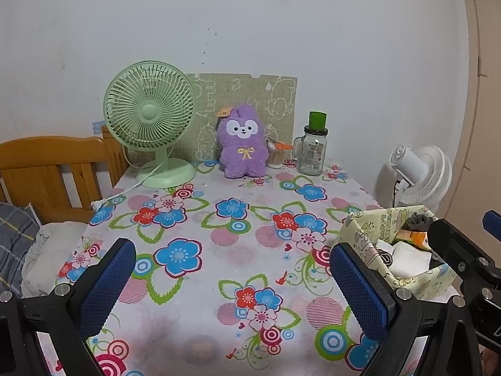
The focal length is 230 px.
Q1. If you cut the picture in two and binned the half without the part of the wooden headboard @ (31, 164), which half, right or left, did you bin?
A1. Right

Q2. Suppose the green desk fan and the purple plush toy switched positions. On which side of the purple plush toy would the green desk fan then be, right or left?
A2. Right

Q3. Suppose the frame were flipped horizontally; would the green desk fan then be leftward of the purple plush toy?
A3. No

